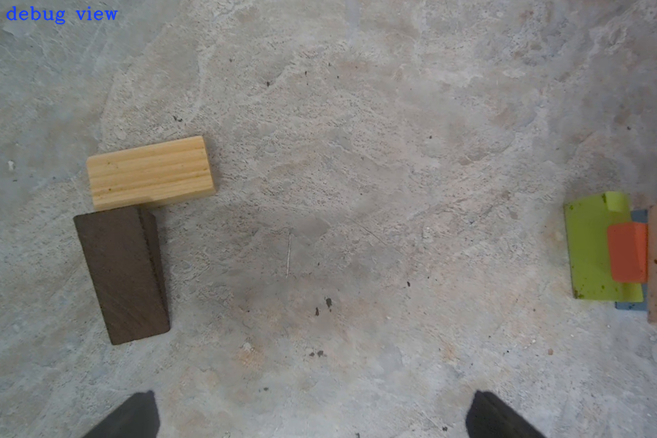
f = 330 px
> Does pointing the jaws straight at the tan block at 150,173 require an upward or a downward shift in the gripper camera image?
up
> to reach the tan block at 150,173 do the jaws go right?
No
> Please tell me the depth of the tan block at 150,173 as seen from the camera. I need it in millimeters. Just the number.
177
